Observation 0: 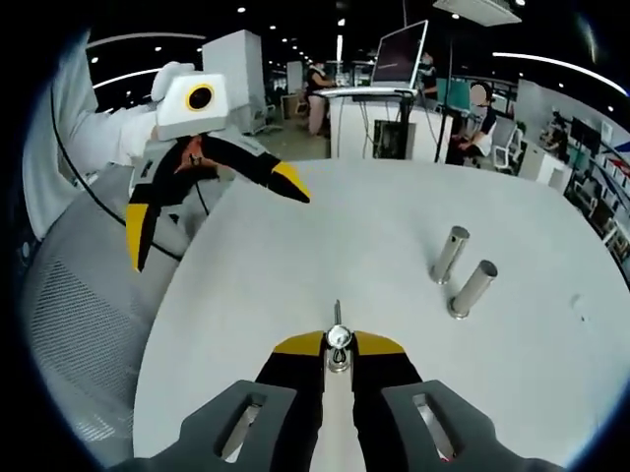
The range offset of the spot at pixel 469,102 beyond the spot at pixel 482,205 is 0.745 m.
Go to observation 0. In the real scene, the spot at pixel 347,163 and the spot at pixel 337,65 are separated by 4.548 m, point to point.
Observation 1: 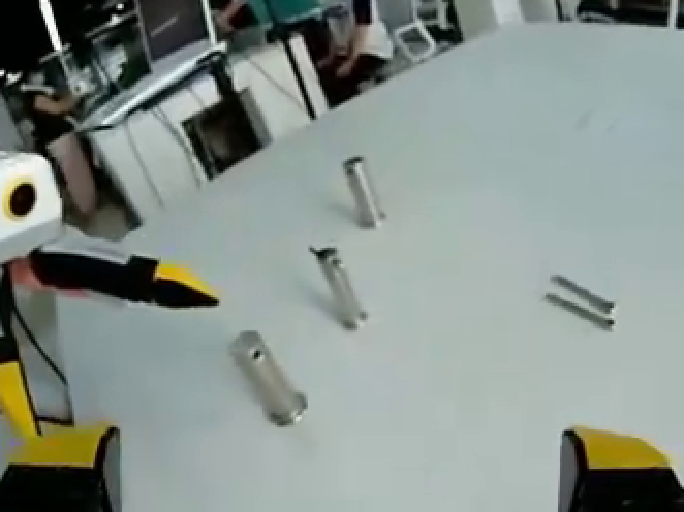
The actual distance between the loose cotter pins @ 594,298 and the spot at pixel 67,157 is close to 3.827 m.
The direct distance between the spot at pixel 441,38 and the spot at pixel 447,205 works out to 3.459 m.
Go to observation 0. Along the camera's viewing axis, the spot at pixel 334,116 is 1.690 m out.
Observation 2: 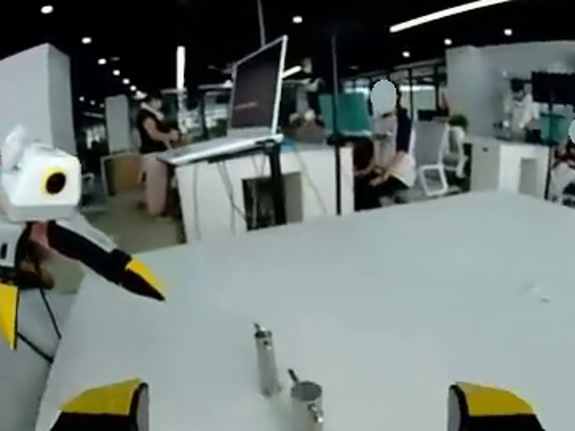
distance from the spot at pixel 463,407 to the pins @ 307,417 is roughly 0.128 m
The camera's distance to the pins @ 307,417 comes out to 0.179 m.
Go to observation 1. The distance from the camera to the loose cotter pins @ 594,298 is 0.248 m.
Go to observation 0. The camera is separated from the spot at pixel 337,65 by 3.262 m.
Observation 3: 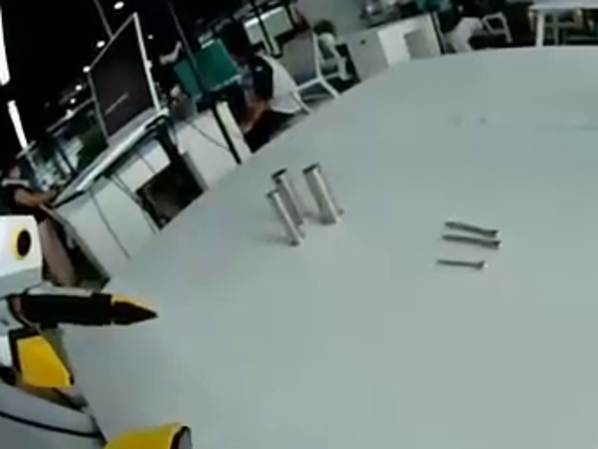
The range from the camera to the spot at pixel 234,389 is 0.266 m.
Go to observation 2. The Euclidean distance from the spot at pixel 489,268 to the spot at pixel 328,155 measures 1.841 m.
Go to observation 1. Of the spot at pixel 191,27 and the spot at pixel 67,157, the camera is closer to the spot at pixel 191,27.
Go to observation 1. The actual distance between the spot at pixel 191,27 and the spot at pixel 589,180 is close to 0.710 m.
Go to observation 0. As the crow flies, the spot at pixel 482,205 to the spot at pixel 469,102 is 1.478 m.
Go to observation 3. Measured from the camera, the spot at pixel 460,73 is 0.764 m away.
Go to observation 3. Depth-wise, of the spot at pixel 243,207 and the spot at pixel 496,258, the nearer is the spot at pixel 496,258.
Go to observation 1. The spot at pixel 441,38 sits 3.276 m from the camera.
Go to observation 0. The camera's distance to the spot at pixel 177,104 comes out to 0.116 m.
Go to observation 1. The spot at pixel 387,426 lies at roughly 0.232 m from the camera.
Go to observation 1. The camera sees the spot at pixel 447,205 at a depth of 0.391 m.
